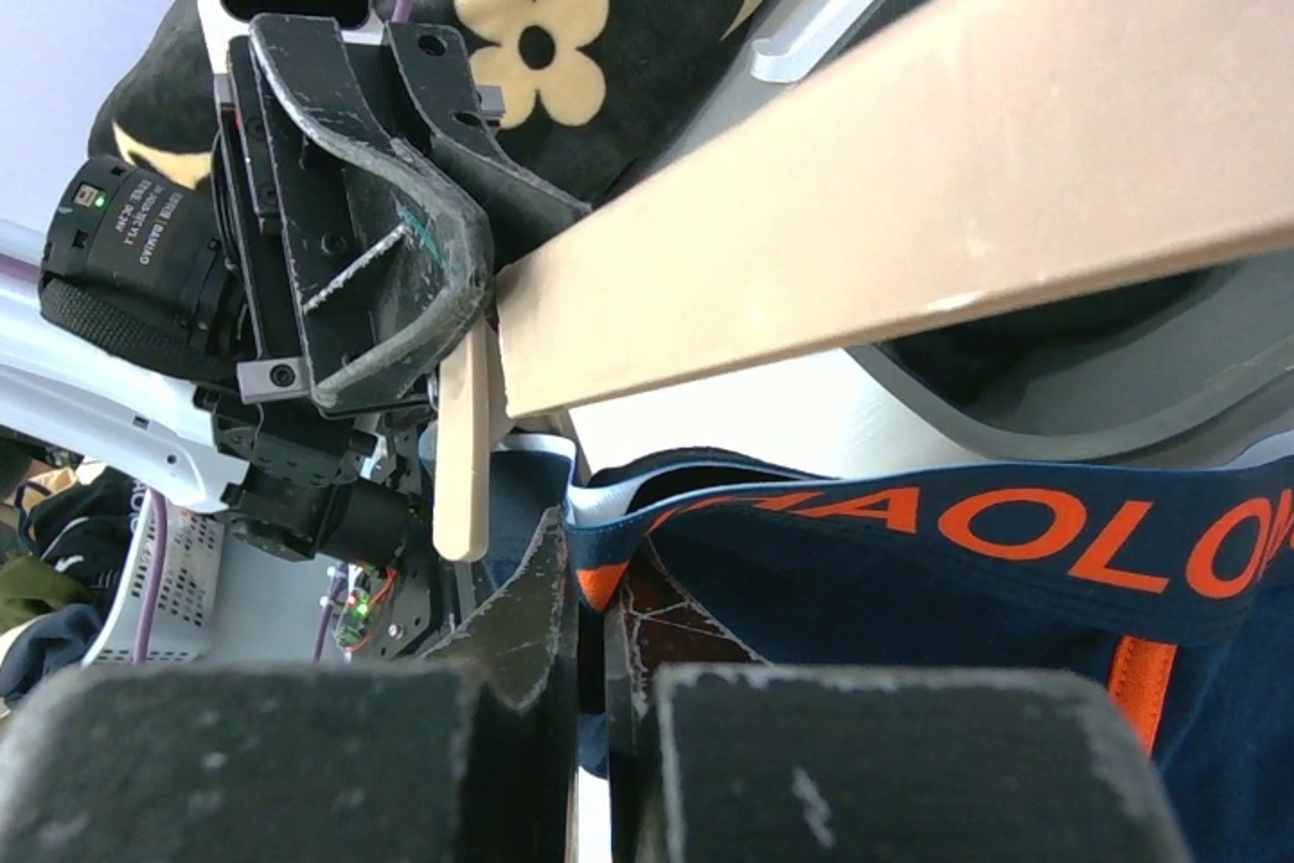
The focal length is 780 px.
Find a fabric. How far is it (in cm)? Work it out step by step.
Position in the image: (31, 592)
Endpoints: (25, 557), (44, 614)
Apparent size = sqrt((44 - 25)^2 + (614 - 557)^2) = 60 px
True size: about 5.9 cm
Distance = focal length * true size / apparent size = 780 * 5.9 / 60 = 76.7 cm
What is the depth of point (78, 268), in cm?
24.5
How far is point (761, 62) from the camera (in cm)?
47.9
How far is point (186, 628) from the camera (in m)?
0.767
